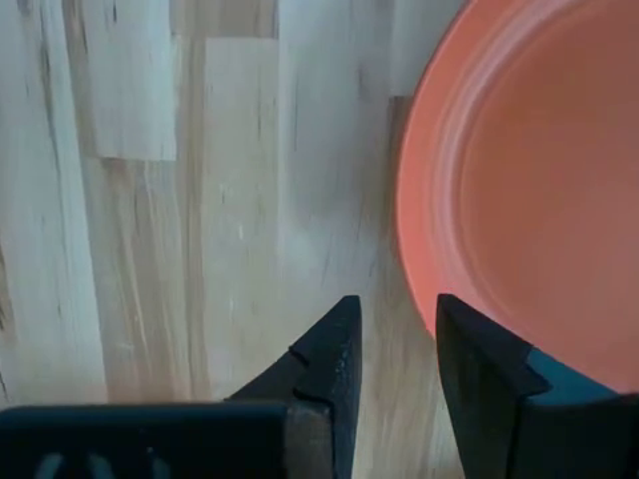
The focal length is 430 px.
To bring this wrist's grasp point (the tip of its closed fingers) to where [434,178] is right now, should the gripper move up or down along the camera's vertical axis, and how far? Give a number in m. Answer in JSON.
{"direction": "up", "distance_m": 0.041}

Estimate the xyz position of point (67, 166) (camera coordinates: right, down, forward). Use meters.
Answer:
(-0.110, -0.032, 0.200)

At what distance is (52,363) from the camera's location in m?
0.230

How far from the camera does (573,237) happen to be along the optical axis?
0.169 metres

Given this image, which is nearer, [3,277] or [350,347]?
[350,347]

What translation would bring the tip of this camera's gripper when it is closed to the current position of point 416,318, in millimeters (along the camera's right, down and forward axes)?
(23, 17, 83)

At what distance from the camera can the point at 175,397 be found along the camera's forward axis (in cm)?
22.4

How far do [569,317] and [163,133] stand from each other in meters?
0.191

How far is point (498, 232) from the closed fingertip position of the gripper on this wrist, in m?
0.085

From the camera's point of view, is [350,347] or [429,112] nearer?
[350,347]

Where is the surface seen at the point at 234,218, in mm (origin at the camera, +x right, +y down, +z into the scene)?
(-36, -9, 193)

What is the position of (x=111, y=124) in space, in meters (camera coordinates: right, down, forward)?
(-0.088, -0.049, 0.191)

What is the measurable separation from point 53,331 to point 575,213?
249 mm

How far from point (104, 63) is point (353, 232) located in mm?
124

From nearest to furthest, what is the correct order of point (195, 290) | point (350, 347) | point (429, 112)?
point (350, 347), point (429, 112), point (195, 290)

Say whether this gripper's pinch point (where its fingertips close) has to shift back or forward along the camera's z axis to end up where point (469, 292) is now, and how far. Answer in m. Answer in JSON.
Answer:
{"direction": "forward", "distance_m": 0.063}

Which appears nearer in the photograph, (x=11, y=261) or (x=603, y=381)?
(x=603, y=381)

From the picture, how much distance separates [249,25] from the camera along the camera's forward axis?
0.170m

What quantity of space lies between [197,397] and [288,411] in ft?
0.675

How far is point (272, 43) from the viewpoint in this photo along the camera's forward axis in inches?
6.72

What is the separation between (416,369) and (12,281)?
0.649 ft

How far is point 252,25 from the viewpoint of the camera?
0.170 metres

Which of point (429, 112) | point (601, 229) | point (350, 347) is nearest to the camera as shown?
point (350, 347)

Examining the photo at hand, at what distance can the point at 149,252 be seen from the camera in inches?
8.03

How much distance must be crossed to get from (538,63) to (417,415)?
0.531ft

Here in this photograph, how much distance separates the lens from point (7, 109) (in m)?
0.197

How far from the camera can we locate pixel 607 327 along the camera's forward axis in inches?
6.93
